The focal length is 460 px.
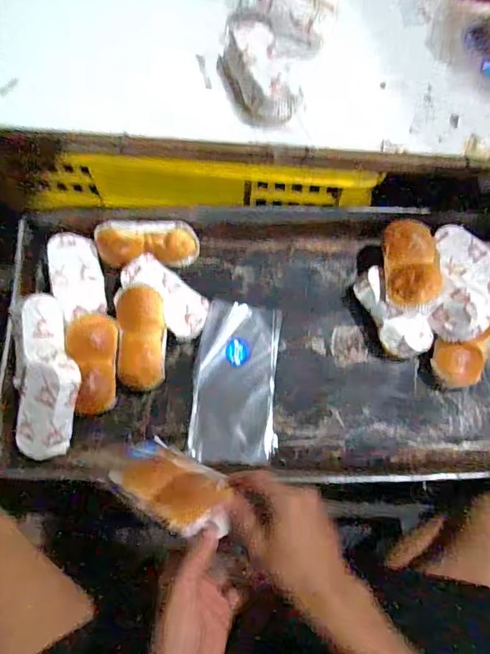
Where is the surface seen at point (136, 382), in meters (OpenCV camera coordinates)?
(-0.145, 0.073, 0.614)

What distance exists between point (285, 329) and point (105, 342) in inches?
10.17

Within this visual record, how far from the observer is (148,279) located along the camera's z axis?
649mm

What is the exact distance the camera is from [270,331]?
684mm

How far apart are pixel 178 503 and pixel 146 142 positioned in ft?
1.514

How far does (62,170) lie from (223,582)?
1.825 ft

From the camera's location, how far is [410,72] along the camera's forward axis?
67.7 centimetres

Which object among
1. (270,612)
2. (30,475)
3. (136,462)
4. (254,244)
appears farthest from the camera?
(254,244)

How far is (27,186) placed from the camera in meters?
0.622

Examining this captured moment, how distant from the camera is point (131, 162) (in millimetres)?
641

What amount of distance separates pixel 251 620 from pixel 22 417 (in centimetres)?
38.6

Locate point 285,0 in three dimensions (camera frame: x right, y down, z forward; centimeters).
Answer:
(5.3, -43.0, 60.6)

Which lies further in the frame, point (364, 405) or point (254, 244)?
point (254, 244)

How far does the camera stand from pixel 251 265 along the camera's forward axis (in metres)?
0.716

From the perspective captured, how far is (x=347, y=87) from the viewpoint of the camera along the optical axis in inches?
25.97

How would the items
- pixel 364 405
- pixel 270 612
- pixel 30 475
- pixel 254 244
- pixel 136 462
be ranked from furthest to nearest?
pixel 254 244, pixel 364 405, pixel 30 475, pixel 136 462, pixel 270 612

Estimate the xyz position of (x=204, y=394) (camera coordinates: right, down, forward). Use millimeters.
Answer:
(-56, 95, 650)

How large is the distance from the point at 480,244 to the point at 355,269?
185mm

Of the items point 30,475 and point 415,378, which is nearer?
point 30,475

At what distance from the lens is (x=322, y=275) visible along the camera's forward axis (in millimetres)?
711

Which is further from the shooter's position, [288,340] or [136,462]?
[288,340]

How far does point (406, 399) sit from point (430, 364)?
62 mm

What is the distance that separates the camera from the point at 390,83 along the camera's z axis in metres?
0.665
